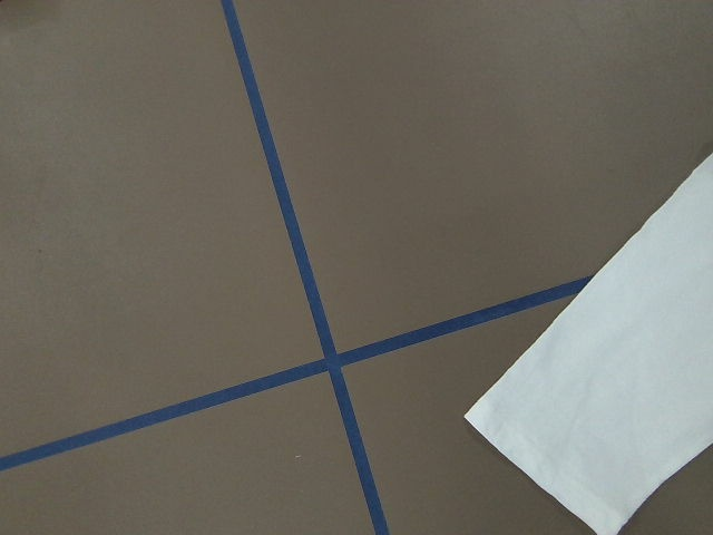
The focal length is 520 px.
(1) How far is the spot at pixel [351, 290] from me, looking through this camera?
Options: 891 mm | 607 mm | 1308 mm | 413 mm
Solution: 413 mm
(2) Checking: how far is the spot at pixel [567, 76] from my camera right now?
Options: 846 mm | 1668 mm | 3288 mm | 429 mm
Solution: 429 mm
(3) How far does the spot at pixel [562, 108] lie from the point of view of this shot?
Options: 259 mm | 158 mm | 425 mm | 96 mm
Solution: 425 mm
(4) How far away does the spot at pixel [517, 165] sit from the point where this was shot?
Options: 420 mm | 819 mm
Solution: 420 mm
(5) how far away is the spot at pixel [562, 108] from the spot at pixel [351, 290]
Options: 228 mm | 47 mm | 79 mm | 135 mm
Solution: 228 mm
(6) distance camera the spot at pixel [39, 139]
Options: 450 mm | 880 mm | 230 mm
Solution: 450 mm
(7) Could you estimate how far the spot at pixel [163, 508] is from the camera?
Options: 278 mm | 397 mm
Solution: 397 mm
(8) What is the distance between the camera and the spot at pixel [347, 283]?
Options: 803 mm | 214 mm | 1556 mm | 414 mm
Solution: 414 mm
